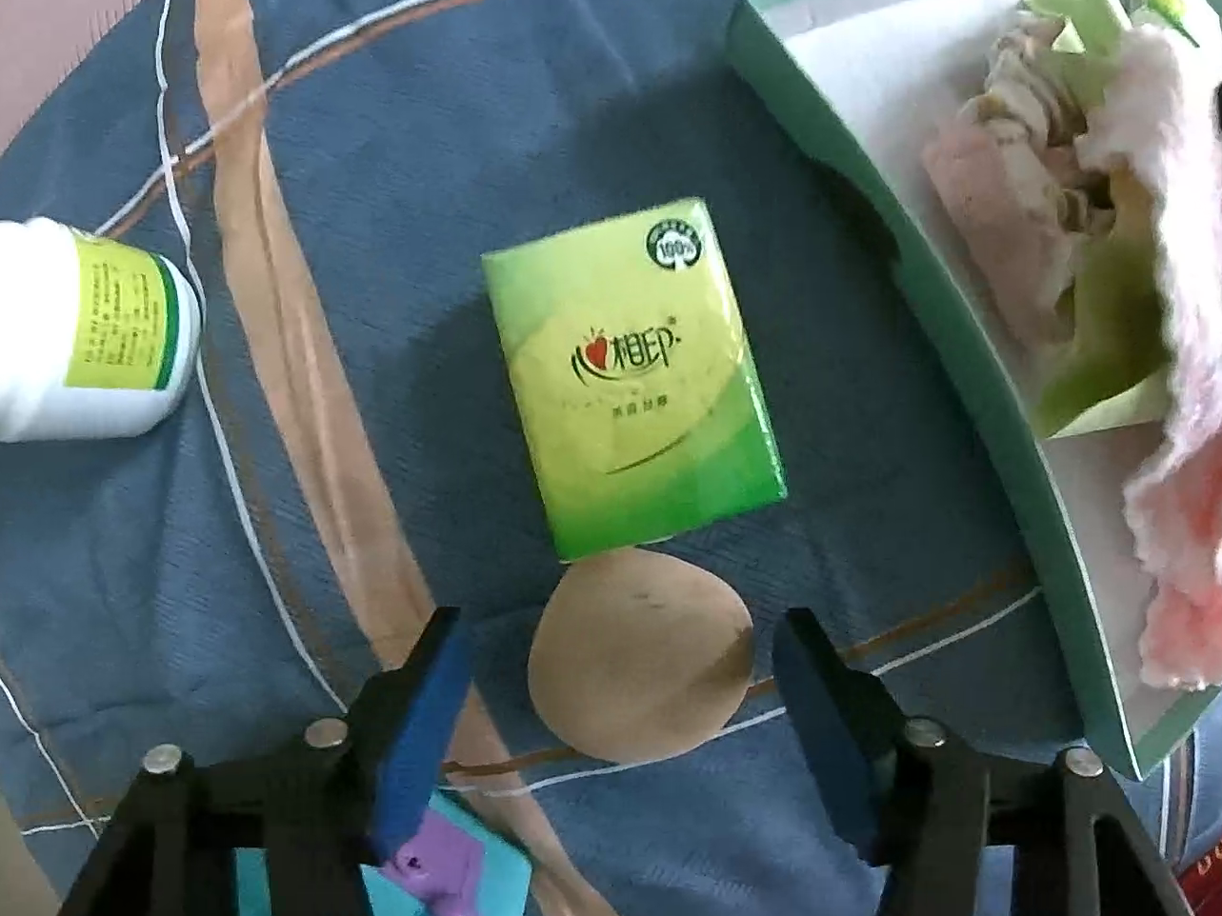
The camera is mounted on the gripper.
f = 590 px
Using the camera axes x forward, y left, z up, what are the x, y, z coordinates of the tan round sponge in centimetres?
[11.7, -0.5, -3.9]
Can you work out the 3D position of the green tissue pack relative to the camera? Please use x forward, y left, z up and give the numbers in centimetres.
[10.8, -0.2, 1.7]
